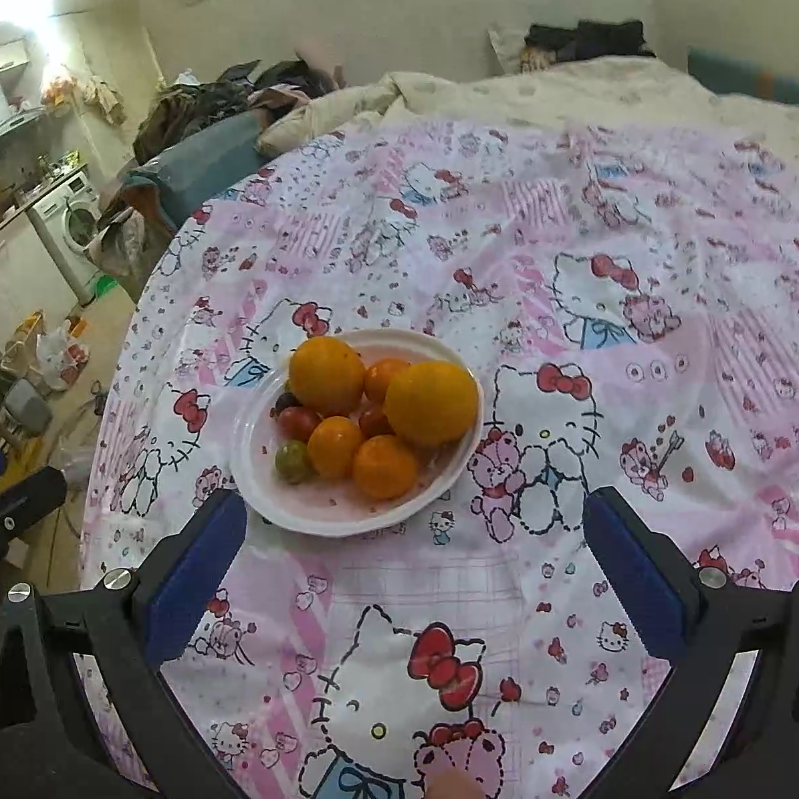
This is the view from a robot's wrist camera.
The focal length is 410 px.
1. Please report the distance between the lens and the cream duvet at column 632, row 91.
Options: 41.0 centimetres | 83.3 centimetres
83.3 centimetres
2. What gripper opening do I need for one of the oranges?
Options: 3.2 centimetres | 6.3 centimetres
6.3 centimetres
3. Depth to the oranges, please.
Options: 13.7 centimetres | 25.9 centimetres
25.9 centimetres
